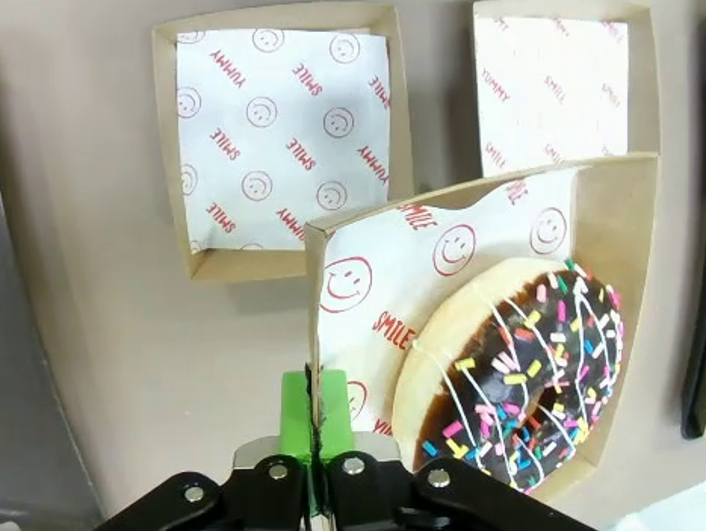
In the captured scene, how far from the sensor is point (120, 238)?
1.025ft

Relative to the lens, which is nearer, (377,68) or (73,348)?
(377,68)

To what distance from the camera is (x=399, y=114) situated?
300mm

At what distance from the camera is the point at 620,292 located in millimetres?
185

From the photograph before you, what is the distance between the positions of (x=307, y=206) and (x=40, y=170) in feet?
0.547

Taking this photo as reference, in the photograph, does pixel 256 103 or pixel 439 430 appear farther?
pixel 256 103

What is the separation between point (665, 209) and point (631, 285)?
230mm

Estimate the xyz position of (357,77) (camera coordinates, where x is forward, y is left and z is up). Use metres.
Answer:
(0.300, -0.004, 0.107)

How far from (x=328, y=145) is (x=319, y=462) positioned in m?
0.225

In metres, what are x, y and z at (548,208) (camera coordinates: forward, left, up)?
(0.171, -0.064, 0.018)

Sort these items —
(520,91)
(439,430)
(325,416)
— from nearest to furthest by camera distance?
(325,416), (439,430), (520,91)

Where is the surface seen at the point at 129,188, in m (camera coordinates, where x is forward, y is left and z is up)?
(0.303, 0.132, 0.045)

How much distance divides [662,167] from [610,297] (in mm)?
240

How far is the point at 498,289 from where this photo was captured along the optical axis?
161 mm

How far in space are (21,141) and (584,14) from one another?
1.181 feet

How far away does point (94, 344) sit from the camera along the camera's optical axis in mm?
332

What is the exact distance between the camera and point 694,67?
13.08 inches

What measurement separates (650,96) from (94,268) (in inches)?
15.21

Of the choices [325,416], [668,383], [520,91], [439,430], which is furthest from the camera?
[668,383]

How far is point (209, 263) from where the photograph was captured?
311 millimetres

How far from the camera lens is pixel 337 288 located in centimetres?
14.3

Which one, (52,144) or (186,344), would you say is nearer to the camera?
(52,144)

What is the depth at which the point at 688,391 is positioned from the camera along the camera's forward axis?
0.403 meters
